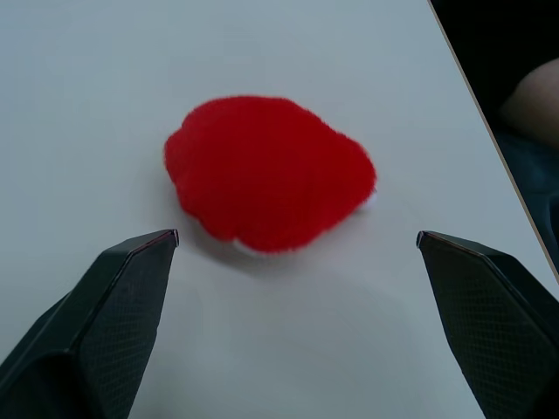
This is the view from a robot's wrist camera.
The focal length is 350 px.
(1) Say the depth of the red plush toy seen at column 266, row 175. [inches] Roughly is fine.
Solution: 5 in
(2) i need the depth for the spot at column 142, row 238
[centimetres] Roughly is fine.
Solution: 9 cm
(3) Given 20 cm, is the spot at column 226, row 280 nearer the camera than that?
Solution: yep
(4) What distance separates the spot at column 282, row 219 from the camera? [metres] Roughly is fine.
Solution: 0.12 m
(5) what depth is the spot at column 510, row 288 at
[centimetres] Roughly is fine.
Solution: 6 cm
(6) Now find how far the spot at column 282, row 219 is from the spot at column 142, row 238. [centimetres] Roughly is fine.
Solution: 5 cm
